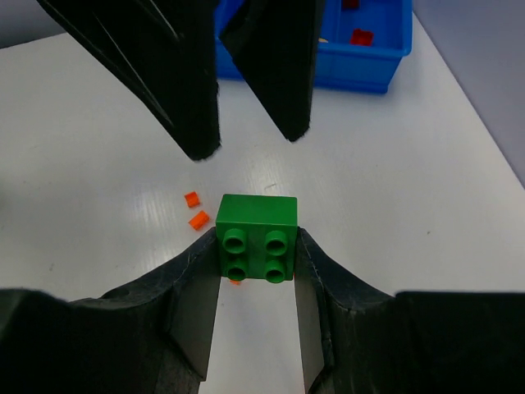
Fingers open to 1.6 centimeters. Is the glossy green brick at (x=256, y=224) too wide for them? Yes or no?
yes
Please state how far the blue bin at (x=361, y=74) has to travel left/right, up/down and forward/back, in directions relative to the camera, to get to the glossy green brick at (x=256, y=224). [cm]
13.1 centimeters to the left / 17.7 centimeters down / 31.7 centimeters back
